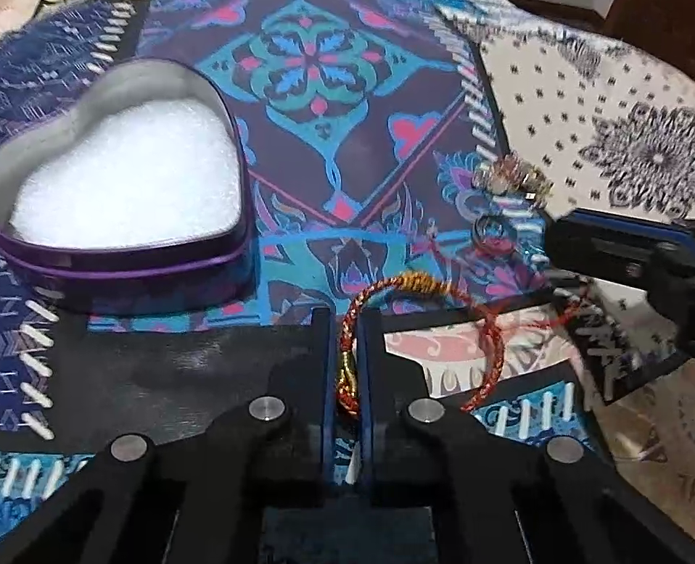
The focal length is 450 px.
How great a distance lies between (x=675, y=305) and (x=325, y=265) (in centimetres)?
11.4

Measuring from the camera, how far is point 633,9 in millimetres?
1446

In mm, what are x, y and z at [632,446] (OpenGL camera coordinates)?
(103, -65, -132)

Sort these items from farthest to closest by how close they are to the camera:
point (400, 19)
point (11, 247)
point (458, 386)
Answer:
point (400, 19) > point (458, 386) > point (11, 247)

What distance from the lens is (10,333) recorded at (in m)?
0.12

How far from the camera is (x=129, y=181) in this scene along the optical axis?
5.28 inches

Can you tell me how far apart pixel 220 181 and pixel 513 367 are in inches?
4.68

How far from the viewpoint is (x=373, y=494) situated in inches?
2.89

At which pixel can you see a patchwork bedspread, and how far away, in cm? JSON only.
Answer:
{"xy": [319, 85], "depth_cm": 20.2}

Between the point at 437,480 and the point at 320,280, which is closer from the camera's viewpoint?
the point at 437,480

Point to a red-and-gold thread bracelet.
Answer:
(424, 285)

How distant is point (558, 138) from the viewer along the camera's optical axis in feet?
0.79

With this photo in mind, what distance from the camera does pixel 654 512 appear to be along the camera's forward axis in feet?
0.17

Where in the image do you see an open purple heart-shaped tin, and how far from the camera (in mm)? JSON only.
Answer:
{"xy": [130, 244], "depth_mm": 123}

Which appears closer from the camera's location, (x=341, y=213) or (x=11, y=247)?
(x=11, y=247)

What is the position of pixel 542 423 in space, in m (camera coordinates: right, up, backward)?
(0.066, -0.051, -0.139)

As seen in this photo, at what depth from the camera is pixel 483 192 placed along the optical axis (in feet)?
0.67

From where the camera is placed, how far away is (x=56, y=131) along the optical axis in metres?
0.13

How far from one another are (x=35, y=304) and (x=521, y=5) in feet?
6.83
